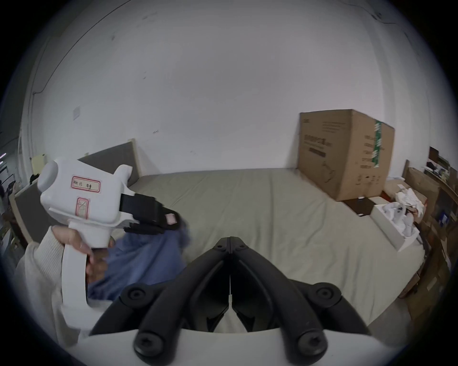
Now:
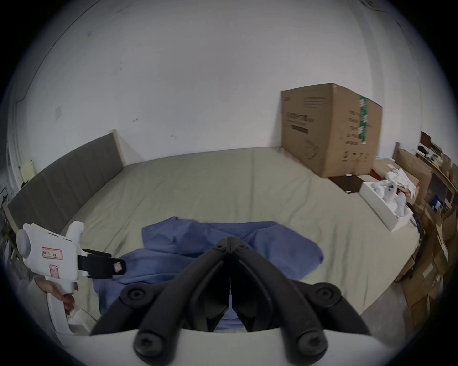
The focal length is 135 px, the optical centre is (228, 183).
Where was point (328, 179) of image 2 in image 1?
[342, 202]
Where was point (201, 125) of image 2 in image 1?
[221, 143]
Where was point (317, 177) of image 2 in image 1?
[332, 200]
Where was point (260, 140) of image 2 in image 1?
[277, 161]
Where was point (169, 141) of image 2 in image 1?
[188, 156]
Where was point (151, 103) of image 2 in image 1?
[173, 117]
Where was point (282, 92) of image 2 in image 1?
[301, 114]
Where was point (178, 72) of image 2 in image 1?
[201, 89]
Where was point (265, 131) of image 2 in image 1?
[282, 152]
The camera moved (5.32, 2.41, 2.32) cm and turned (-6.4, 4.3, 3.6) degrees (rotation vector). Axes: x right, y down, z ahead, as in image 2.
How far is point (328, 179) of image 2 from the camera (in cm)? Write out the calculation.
Match in image 1: (342, 202)
Lens distortion: too large to triangulate
Depth by eye ≈ 59.9 cm
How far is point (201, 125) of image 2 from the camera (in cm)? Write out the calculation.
Match in image 1: (221, 143)
Lens distortion: too large to triangulate
Depth by eye ≈ 100.3 cm
